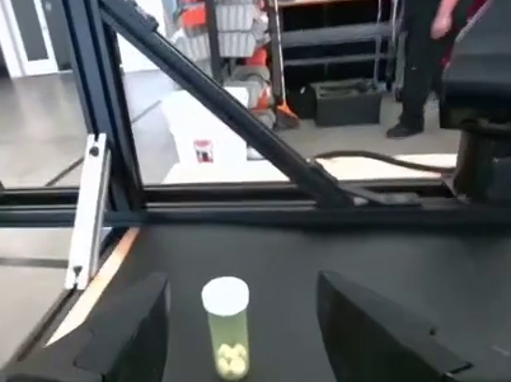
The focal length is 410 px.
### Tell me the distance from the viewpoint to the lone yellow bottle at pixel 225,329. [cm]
It's about 23.8cm away.

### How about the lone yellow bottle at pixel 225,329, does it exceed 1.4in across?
no

